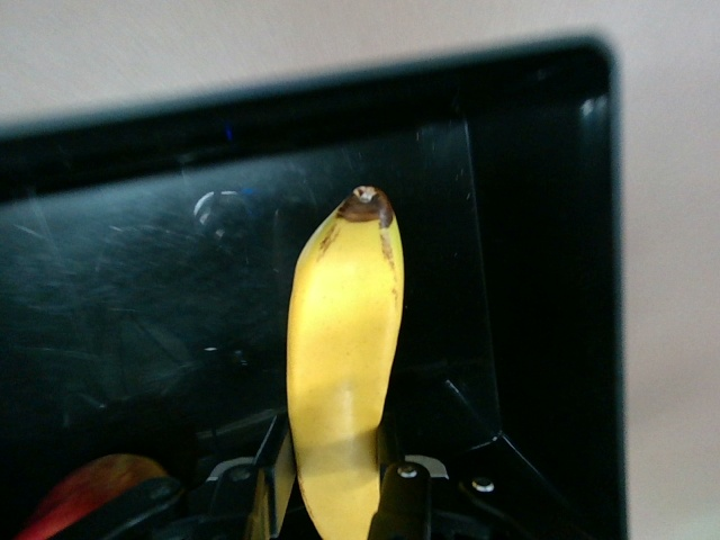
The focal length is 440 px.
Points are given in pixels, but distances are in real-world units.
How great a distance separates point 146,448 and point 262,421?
6.3 cm

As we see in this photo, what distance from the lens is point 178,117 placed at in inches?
6.04

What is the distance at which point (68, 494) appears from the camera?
8.42 inches

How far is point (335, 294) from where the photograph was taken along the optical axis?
135mm

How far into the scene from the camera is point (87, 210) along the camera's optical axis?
20.1 centimetres

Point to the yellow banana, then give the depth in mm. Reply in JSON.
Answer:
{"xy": [343, 360], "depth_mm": 140}

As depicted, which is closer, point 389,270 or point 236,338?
point 389,270

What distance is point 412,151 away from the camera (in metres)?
0.229

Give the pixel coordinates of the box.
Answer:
(339, 101)

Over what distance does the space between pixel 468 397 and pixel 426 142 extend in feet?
0.523

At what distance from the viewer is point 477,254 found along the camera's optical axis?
0.831 feet

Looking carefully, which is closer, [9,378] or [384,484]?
[384,484]

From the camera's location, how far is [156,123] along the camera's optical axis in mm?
159

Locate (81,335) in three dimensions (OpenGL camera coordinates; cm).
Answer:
(-14.0, -3.0, -21.5)

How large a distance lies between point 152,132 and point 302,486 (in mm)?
148

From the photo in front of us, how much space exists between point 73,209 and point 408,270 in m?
0.168

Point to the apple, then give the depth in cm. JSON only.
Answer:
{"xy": [96, 489], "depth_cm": 21.3}

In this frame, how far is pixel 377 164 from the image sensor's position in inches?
8.89

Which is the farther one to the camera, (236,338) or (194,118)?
(236,338)

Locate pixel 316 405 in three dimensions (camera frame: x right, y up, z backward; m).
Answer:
(-0.015, -0.043, -0.143)
